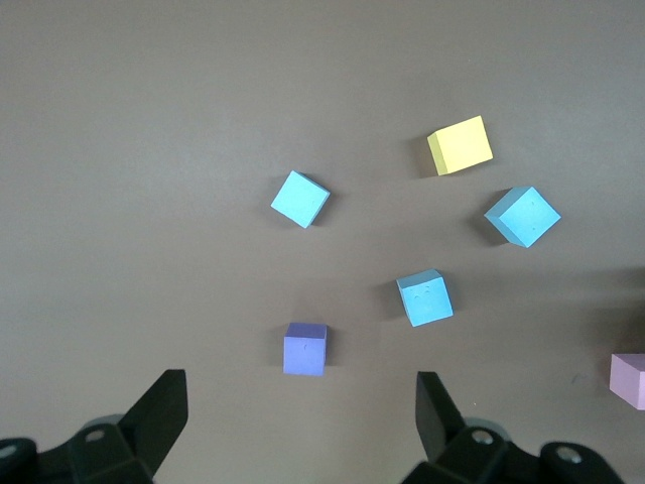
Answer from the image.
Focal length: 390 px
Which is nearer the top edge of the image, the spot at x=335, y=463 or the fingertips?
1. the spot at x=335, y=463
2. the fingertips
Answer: 2
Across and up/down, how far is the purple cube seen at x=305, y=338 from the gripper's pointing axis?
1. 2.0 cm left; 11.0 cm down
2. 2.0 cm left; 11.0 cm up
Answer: 1
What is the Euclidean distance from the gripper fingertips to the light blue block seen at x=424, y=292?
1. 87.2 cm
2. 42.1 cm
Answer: 2
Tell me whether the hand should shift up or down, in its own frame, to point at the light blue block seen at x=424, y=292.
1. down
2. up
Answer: 1
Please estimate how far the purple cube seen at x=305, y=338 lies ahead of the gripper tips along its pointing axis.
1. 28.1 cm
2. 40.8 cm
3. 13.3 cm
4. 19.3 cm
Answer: 2
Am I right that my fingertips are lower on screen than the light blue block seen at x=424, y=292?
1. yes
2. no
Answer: 1
